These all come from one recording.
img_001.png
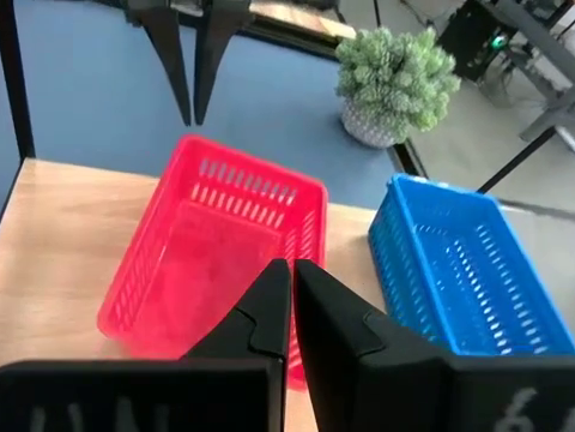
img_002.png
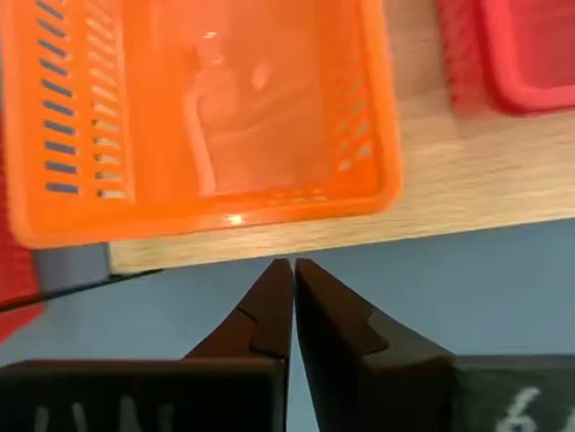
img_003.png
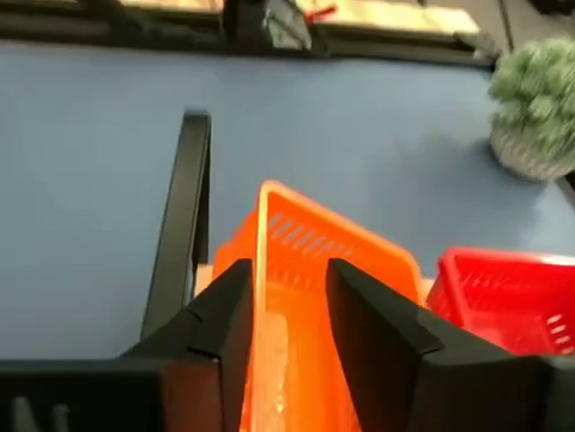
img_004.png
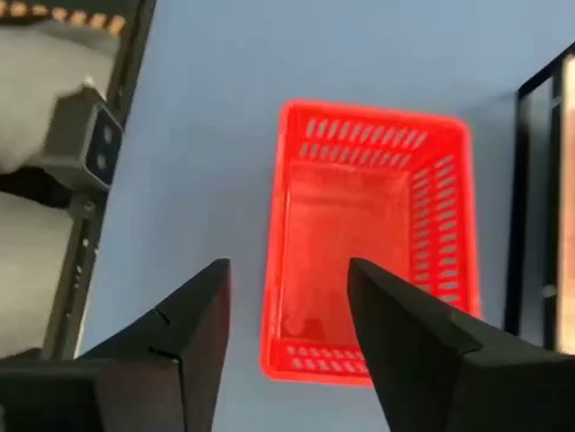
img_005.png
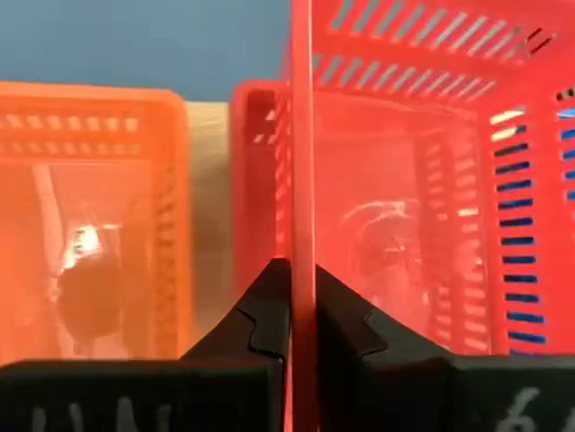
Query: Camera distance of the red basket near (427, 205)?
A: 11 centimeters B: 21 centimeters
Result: B: 21 centimeters
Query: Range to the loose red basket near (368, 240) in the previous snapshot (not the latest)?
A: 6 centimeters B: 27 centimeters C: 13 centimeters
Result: B: 27 centimeters
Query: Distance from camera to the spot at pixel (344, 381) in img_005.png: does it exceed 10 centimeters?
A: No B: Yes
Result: A: No
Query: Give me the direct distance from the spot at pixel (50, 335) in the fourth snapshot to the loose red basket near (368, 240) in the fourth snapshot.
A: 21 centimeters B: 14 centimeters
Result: A: 21 centimeters
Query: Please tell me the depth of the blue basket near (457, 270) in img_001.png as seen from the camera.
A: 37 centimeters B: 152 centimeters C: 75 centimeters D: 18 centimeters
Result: A: 37 centimeters
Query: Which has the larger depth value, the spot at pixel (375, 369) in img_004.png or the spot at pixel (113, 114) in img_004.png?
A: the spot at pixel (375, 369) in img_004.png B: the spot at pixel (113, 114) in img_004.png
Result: B: the spot at pixel (113, 114) in img_004.png
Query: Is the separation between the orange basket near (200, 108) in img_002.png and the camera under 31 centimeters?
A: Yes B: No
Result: A: Yes
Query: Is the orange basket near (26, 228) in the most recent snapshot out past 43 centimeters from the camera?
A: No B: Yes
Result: A: No
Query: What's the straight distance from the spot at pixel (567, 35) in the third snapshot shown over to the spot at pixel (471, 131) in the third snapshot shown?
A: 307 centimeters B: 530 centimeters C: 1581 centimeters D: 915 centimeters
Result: A: 307 centimeters
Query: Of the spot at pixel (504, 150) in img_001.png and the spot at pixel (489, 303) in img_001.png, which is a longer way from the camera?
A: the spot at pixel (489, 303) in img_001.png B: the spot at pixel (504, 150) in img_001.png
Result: B: the spot at pixel (504, 150) in img_001.png
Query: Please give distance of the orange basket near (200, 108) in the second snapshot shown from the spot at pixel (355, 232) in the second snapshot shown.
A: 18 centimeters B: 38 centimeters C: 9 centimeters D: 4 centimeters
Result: C: 9 centimeters
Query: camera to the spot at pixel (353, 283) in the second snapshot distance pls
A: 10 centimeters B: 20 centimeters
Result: B: 20 centimeters
